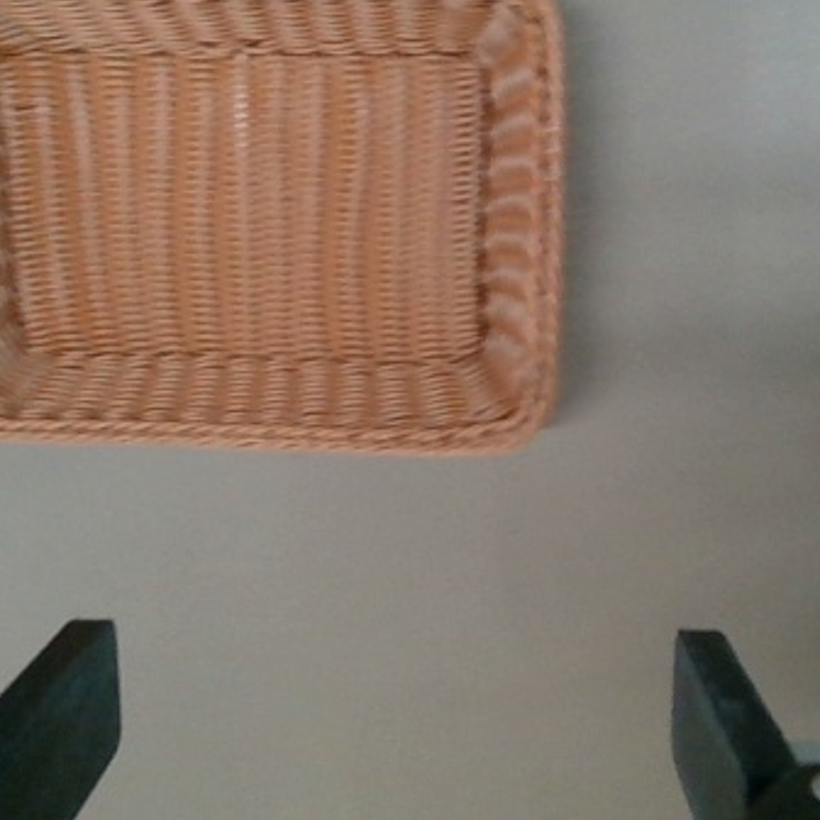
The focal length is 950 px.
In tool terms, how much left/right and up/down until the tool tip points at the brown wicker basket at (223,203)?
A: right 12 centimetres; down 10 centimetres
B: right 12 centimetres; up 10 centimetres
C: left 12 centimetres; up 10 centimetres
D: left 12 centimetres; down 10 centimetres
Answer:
C
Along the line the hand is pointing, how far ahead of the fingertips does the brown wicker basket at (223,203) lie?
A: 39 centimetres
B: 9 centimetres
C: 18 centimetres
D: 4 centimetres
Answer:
A
